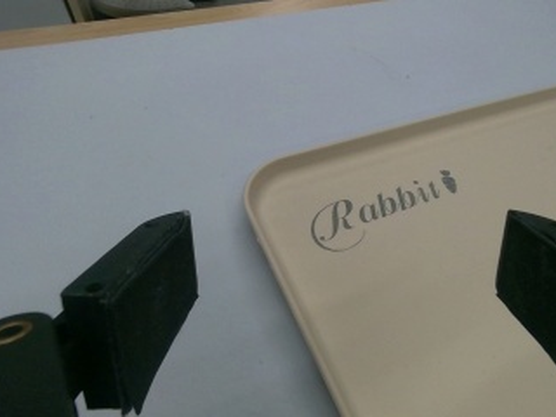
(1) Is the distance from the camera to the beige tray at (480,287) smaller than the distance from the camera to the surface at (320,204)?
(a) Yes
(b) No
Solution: (a)
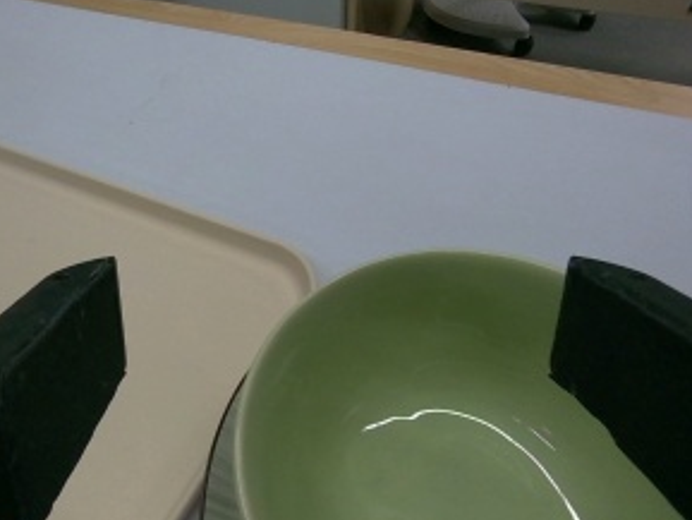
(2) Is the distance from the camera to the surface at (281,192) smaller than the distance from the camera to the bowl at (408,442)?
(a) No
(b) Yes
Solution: (a)
